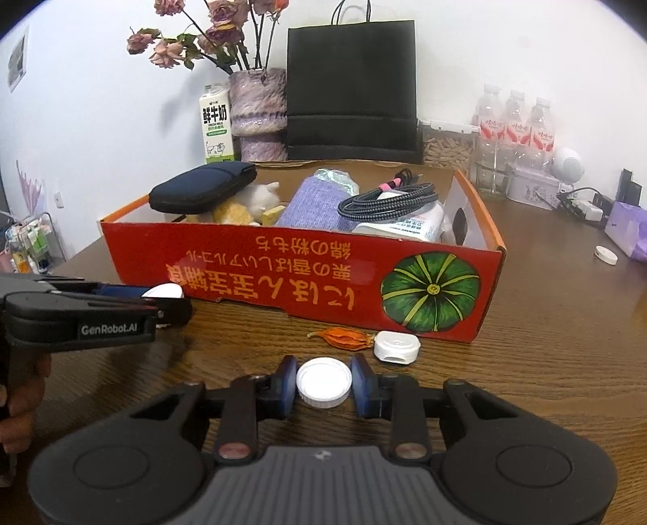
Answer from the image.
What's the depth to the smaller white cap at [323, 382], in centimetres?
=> The camera is 12.9 centimetres from the smaller white cap at [323, 382].
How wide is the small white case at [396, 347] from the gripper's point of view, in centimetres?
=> It measures about 2.8 centimetres.
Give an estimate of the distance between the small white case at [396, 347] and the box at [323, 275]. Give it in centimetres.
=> 6.3 centimetres or so.
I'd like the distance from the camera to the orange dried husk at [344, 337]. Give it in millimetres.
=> That's 189 millimetres.
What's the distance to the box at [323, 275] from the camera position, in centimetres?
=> The camera is 18.8 centimetres from the box at [323, 275].
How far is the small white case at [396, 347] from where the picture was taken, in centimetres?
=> The camera is 17.2 centimetres from the small white case at [396, 347].
